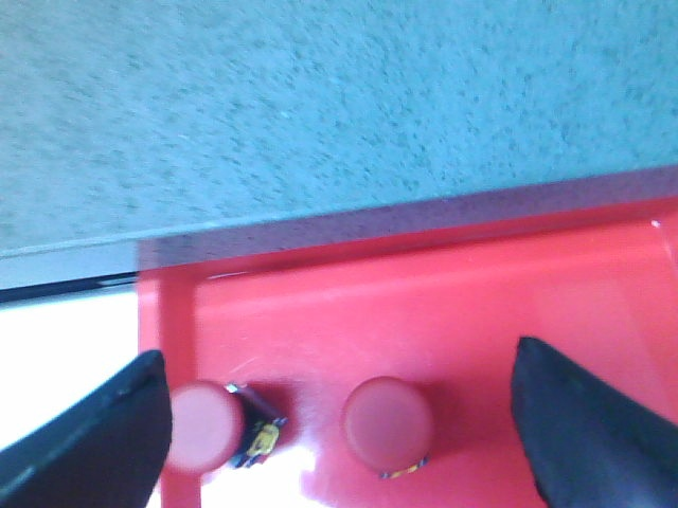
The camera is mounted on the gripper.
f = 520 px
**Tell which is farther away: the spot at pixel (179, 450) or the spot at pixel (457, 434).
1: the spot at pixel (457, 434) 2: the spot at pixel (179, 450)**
1

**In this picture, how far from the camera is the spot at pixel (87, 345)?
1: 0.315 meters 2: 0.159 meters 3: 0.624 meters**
1

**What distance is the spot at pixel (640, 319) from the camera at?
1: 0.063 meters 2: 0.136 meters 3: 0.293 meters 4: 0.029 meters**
3

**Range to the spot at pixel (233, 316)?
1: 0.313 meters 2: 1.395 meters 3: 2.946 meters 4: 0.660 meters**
1

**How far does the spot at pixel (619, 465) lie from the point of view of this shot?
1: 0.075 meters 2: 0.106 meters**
1

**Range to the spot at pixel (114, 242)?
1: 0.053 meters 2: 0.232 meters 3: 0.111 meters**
2

